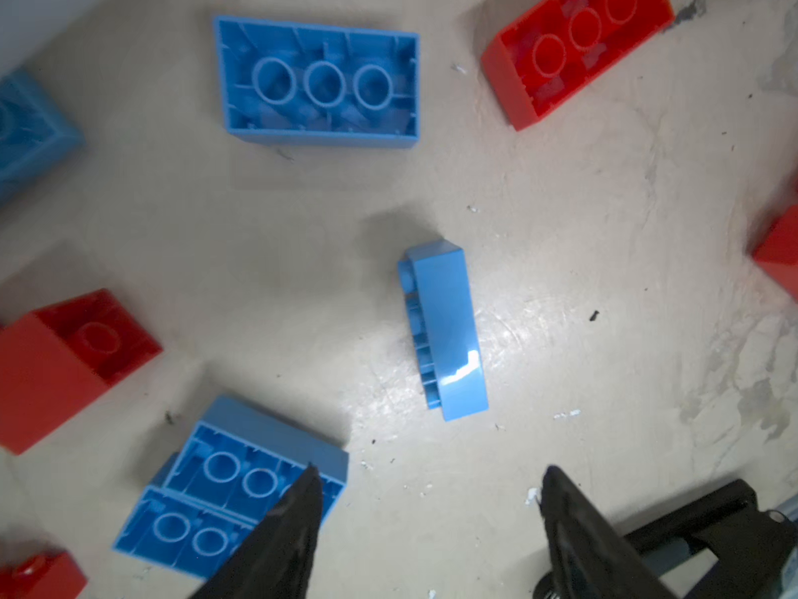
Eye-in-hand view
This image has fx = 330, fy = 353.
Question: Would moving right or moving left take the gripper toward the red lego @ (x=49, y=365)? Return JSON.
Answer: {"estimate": "left"}

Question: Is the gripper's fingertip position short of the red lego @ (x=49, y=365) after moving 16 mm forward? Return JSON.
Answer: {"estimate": true}

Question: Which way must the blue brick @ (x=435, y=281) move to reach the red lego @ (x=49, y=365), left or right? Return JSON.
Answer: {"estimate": "left"}

